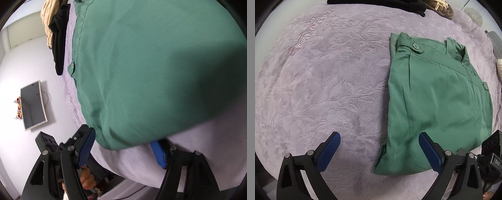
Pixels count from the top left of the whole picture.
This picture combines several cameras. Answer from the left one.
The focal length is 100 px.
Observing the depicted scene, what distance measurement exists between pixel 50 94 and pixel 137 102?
160.4cm

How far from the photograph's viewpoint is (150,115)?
0.073 meters

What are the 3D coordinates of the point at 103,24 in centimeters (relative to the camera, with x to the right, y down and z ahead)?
(-2.3, -10.2, 8.6)

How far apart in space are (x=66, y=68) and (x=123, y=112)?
450 millimetres

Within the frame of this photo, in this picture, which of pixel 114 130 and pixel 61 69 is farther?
pixel 61 69

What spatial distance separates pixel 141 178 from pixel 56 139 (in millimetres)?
1347

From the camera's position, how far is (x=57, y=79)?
1.323 metres

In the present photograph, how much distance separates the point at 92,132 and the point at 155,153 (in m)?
0.079

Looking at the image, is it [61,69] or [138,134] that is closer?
[138,134]

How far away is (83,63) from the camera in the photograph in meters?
0.160

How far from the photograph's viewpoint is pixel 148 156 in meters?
0.117

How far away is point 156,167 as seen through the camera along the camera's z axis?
0.358 feet

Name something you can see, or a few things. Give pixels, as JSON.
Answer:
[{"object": "shorts", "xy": [154, 69]}, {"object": "wall TV", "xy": [33, 104]}]

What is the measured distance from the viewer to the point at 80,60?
0.165 m

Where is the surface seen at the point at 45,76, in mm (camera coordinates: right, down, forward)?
(-1322, -499, 1213)

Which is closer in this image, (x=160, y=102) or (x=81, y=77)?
(x=160, y=102)

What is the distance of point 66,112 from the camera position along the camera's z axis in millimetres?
1247

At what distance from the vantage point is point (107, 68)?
0.104 m
